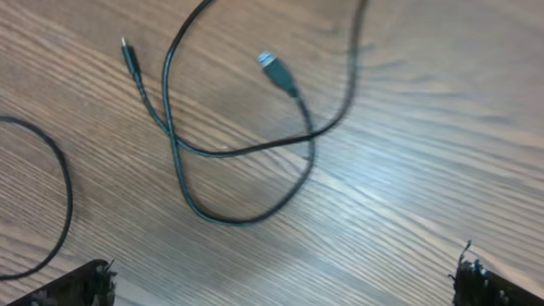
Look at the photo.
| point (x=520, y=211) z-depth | 31 centimetres |
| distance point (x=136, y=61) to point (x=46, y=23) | 9 centimetres |
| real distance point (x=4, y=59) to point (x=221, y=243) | 24 centimetres |
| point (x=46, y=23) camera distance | 31 centimetres |
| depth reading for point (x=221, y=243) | 30 centimetres |
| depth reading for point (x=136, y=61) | 31 centimetres |
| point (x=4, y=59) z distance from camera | 31 centimetres |
